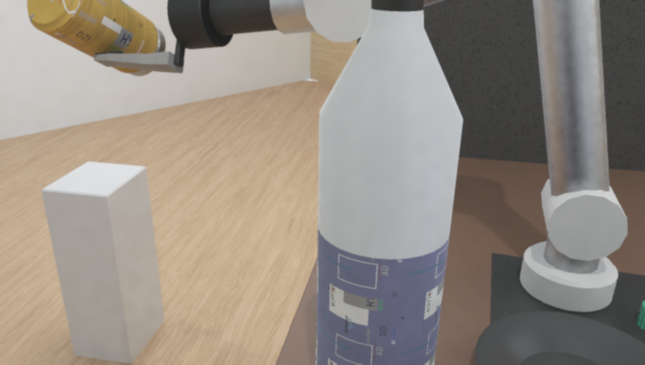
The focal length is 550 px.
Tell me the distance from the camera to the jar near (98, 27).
56.7 cm
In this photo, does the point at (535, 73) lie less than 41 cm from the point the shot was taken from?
no
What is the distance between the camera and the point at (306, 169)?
291.9 cm
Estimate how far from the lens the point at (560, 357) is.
47.7 cm
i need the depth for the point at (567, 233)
51.9 cm
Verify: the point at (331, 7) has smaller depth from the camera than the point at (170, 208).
yes
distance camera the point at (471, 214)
74.4 cm
